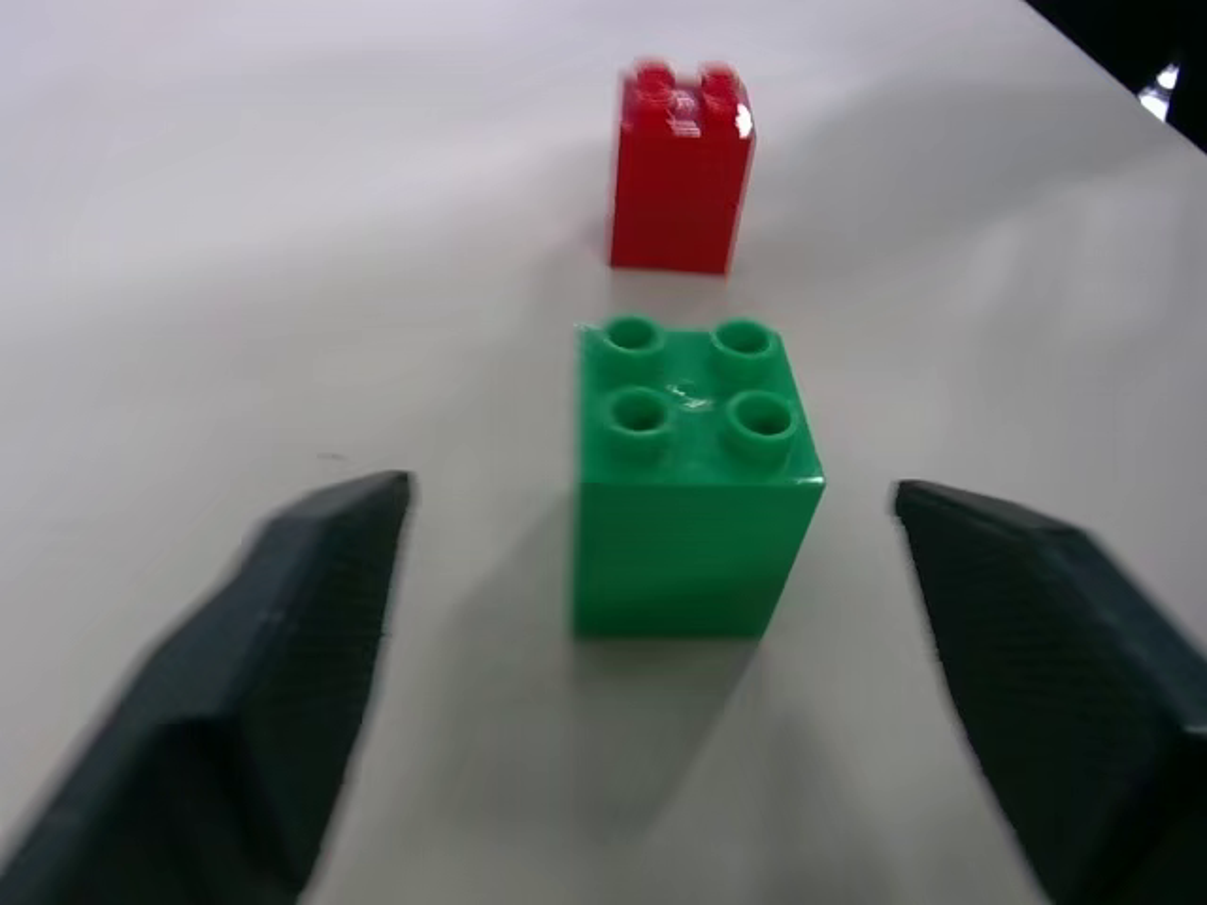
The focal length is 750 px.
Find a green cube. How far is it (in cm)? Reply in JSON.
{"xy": [693, 479], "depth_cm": 9.8}
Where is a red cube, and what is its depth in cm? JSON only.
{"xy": [681, 166], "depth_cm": 18.3}
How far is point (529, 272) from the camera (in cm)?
19.9
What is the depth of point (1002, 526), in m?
0.078
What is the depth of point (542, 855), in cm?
9.7
